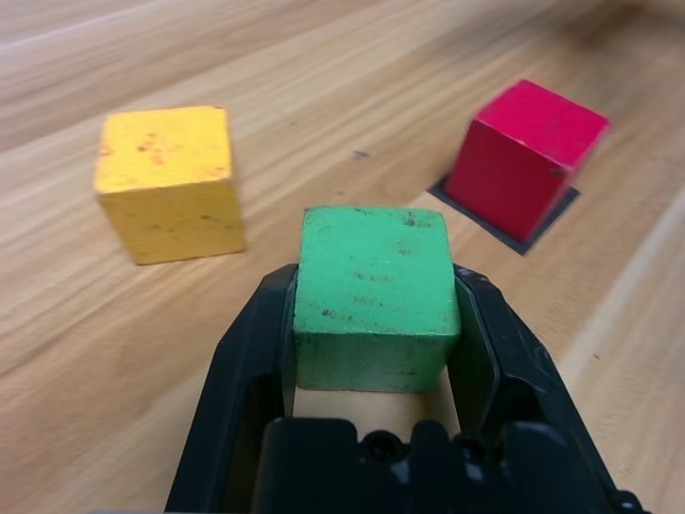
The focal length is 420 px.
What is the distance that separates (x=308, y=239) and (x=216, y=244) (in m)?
0.052

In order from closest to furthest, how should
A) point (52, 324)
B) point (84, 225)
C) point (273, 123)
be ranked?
point (52, 324) → point (84, 225) → point (273, 123)

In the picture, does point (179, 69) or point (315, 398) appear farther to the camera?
point (179, 69)

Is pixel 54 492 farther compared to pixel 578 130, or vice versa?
pixel 578 130

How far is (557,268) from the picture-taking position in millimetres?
159

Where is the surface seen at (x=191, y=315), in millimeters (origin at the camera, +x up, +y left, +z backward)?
(-18, 50, -138)

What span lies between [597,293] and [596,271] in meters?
0.011

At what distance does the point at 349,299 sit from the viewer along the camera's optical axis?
10.0cm

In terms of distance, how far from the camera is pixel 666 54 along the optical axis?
267 millimetres

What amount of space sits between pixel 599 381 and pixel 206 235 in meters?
0.136

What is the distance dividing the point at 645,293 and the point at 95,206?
210 mm

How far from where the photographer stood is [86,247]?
0.152 m

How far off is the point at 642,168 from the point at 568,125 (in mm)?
75

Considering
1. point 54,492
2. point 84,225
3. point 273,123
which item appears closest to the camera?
point 54,492

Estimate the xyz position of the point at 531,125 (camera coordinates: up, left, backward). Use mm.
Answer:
(48, -67, -150)

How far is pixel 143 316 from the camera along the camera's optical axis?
0.137 metres

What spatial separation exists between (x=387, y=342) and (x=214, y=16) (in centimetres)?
25.8

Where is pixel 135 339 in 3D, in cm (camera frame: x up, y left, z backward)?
(-2.5, 6.5, -13.1)

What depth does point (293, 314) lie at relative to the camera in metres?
0.100

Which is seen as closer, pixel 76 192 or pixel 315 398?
pixel 315 398

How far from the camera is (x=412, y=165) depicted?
19.1 cm

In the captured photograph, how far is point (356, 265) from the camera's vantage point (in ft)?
0.347

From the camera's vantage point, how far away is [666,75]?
0.250m
